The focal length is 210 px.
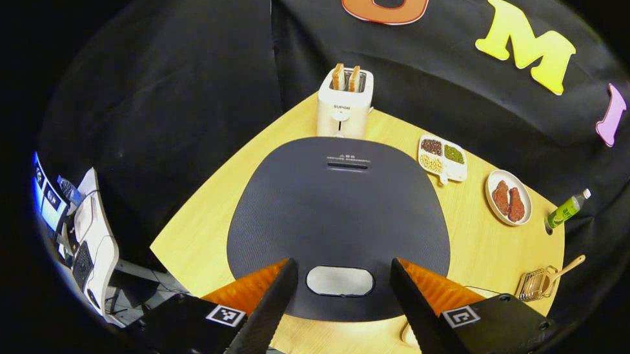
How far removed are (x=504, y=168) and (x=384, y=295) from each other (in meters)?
0.750

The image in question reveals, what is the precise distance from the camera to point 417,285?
0.099 meters

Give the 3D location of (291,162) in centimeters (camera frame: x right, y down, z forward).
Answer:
(-2.8, -1.9, 23.8)

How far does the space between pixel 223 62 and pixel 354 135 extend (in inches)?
23.93

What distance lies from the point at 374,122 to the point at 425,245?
487 mm

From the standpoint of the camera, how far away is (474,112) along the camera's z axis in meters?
0.476

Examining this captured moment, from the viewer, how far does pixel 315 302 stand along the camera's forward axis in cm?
13.9

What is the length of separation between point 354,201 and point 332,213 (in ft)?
0.088

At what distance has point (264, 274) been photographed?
0.415 ft

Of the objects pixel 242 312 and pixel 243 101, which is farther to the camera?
pixel 243 101

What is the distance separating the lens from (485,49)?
0.319 meters

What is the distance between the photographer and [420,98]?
1.851 feet

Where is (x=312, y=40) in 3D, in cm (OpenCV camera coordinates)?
(-3.6, -56.3, 59.7)

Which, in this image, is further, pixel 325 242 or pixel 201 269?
pixel 201 269

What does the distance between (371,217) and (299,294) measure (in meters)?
0.105

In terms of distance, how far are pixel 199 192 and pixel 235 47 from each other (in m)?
0.604

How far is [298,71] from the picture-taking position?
73.9 cm

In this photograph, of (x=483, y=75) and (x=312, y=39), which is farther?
(x=312, y=39)

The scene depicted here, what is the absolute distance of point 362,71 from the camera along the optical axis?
0.485m

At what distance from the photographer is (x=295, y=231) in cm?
18.3

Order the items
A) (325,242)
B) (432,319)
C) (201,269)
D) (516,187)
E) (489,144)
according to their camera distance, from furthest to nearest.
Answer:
(489,144)
(516,187)
(201,269)
(325,242)
(432,319)

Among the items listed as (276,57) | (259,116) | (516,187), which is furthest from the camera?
(259,116)

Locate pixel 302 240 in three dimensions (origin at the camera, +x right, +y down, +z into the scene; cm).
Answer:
(-1.3, 6.5, 17.7)
